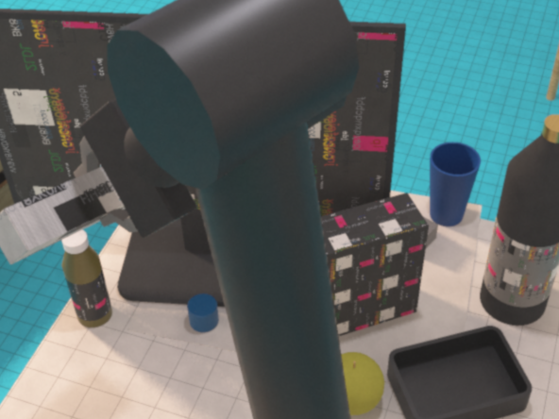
In this picture, how far from the camera is the cup located at (448,186) (cm)? Format: JSON Answer: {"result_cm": 124.5}
Estimate the true distance between the cup located at (448,186) and the tray located at (458,381). Use cm. Format: JSON Answer: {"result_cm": 27.1}
What depth would a depth sensor at the camera report for the bottle located at (532,226) (cm)? Format: JSON Answer: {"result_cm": 105.6}
closest to cam between the tray located at (458,381) and the point at (192,175)? Format: JSON Answer: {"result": "point at (192,175)"}
From the camera, how far is the cylinder located at (203,312) (cm)? Format: JSON Answer: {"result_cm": 117.1}
At what distance from the camera does the point at (212,313) appear (cm)? Format: JSON Answer: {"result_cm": 117.2}
Find out if the point at (412,274) is farther than 59 centimeters from the camera
Format: JSON Answer: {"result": true}
Q: distance between the bottle located at (532,226) and the cylinder located at (203,312) (cm)? Format: JSON Answer: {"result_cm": 42.3}
